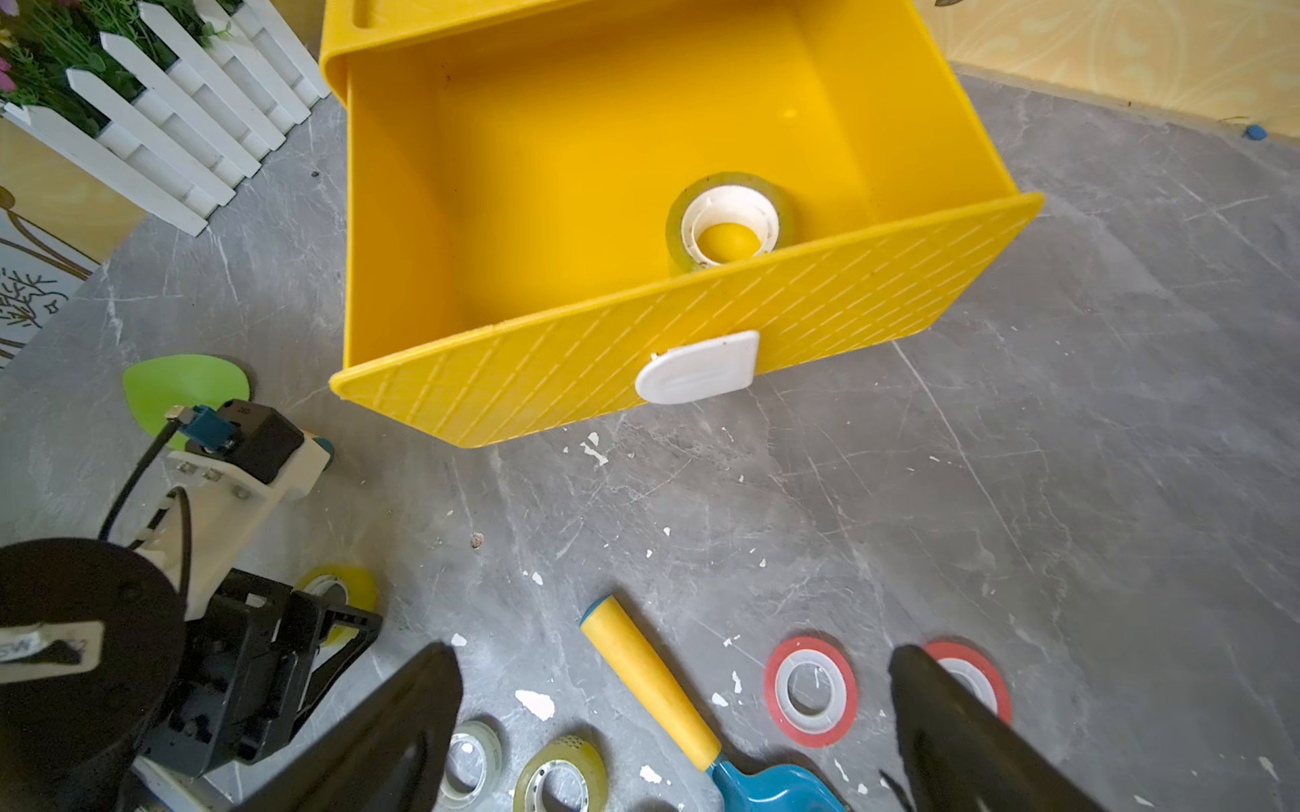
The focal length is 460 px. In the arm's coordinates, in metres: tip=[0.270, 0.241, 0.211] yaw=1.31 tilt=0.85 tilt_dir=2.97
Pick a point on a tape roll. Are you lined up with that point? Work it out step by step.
Tape roll: pixel (819, 729)
Spot straight below the gripper: (697, 627)
Error right in the picture ~ 0.066 m
Error up in the picture ~ -0.047 m
Picture right, in the arm's axes = (cos(yaw), sin(yaw)) = (cos(1.31), sin(1.31)) = (0.258, 0.966)
Picture up, in the arm's axes = (-sin(yaw), cos(yaw)) = (-0.966, 0.258)
Move = error right * picture right + error up * picture up = 0.066 * (0.258, 0.966) + (-0.047) * (-0.966, 0.258) = (0.062, 0.052) m
Goal = tip + move = (0.270, 0.241) + (0.062, 0.052) = (0.332, 0.293) m
Distance to move = sqrt(0.062**2 + 0.052**2) = 0.081 m
Lined up (within 0.02 m)? 0.081 >= 0.02, so no
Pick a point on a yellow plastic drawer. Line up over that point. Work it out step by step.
Yellow plastic drawer: pixel (462, 359)
Spot straight below the gripper: (697, 627)
Error right in the picture ~ -0.051 m
Error up in the picture ~ 0.064 m
Picture right, in the arm's axes = (cos(yaw), sin(yaw)) = (cos(1.31), sin(1.31)) = (0.258, 0.966)
Picture up, in the arm's axes = (-sin(yaw), cos(yaw)) = (-0.966, 0.258)
Move = error right * picture right + error up * picture up = -0.051 * (0.258, 0.966) + 0.064 * (-0.966, 0.258) = (-0.075, -0.033) m
Goal = tip + move = (0.270, 0.241) + (-0.075, -0.033) = (0.195, 0.208) m
Distance to move = sqrt((-0.075)**2 + (-0.033)**2) = 0.082 m
Lined up before moving (within 0.02 m)? 0.082 >= 0.02, so no
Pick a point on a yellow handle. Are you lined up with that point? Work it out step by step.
Yellow handle: pixel (611, 630)
Spot straight below the gripper: (697, 627)
Error right in the picture ~ -0.049 m
Error up in the picture ~ -0.001 m
Picture right, in the arm's axes = (cos(yaw), sin(yaw)) = (cos(1.31), sin(1.31)) = (0.258, 0.966)
Picture up, in the arm's axes = (-sin(yaw), cos(yaw)) = (-0.966, 0.258)
Move = error right * picture right + error up * picture up = -0.049 * (0.258, 0.966) + (-0.001) * (-0.966, 0.258) = (-0.012, -0.048) m
Goal = tip + move = (0.270, 0.241) + (-0.012, -0.048) = (0.258, 0.193) m
Distance to move = sqrt((-0.012)**2 + (-0.048)**2) = 0.049 m
Lined up (within 0.02 m)? 0.049 >= 0.02, so no
